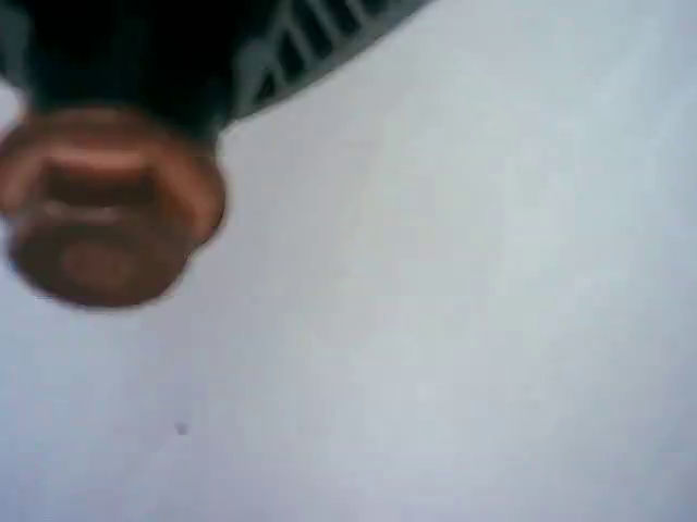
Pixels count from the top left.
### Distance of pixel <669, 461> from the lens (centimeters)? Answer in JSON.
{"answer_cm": 21.0}

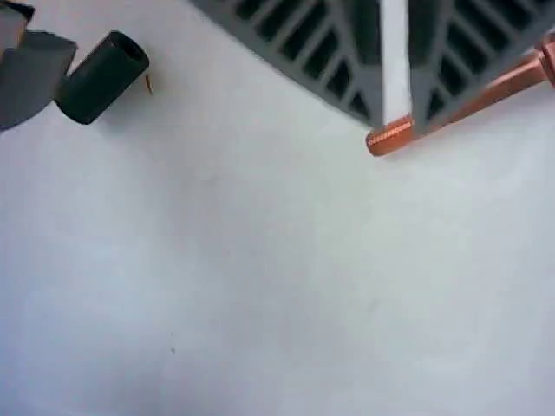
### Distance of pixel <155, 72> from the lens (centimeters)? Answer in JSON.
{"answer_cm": 28.8}

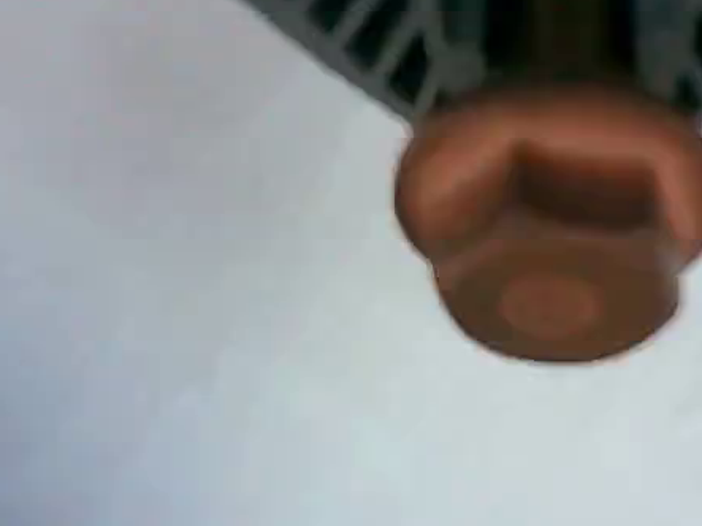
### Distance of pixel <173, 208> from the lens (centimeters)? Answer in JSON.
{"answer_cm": 23.9}

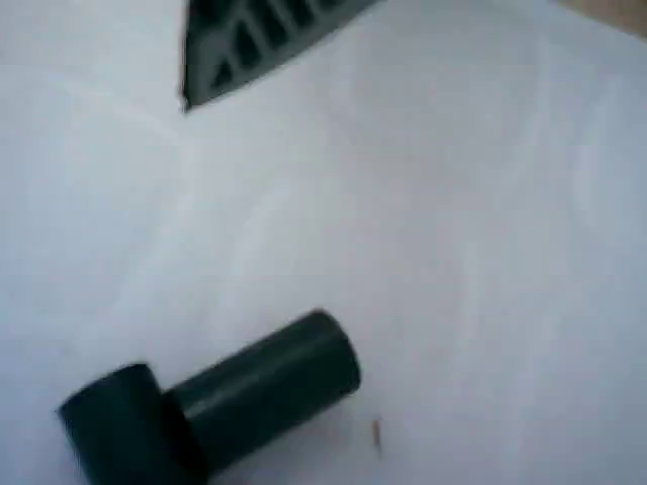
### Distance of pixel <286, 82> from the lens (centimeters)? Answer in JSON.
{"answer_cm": 20.1}

